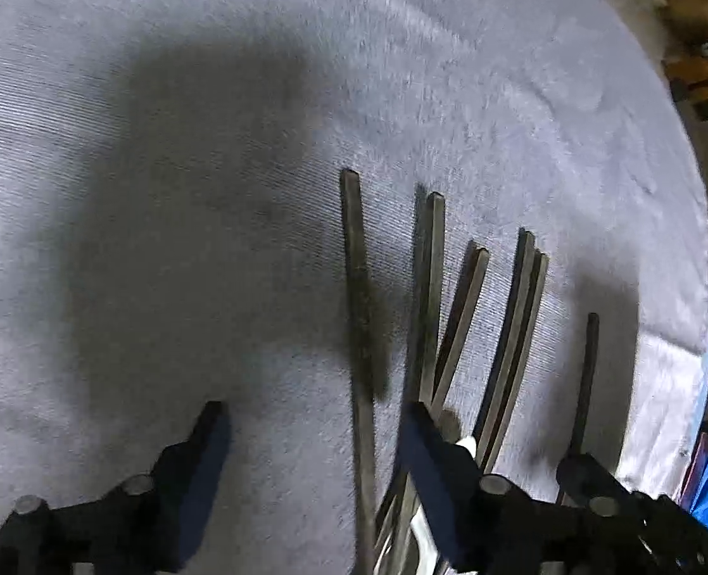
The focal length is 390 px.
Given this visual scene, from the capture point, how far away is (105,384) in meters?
0.10

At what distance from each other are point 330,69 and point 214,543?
19.0 centimetres

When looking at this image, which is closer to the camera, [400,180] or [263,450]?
[263,450]

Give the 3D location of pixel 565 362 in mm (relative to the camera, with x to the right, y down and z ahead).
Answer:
(116, 38, 186)

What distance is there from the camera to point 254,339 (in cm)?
12.5

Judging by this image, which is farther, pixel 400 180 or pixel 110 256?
pixel 400 180

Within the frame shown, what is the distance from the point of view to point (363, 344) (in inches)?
5.48

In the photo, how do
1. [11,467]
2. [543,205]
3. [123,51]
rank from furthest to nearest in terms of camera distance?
[543,205]
[123,51]
[11,467]

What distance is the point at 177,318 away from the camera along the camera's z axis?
0.377ft

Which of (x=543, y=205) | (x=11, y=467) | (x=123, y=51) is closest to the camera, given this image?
(x=11, y=467)

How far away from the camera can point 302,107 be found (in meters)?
0.13

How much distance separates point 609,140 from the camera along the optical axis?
21.8 centimetres

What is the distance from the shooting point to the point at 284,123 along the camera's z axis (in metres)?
0.13

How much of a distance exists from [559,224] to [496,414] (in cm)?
10.4

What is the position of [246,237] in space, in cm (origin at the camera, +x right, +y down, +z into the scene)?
(-3.5, -1.7, 12.5)

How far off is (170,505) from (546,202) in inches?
7.99

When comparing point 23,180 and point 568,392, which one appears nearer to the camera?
point 23,180

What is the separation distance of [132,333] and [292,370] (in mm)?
56

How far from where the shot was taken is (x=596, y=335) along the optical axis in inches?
7.81

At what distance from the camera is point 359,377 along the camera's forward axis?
13.9 cm

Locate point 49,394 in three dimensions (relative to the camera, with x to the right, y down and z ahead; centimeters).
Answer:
(-10.0, 3.5, 9.6)

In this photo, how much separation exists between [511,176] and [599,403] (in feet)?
0.49

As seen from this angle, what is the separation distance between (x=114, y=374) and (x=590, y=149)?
0.909 ft
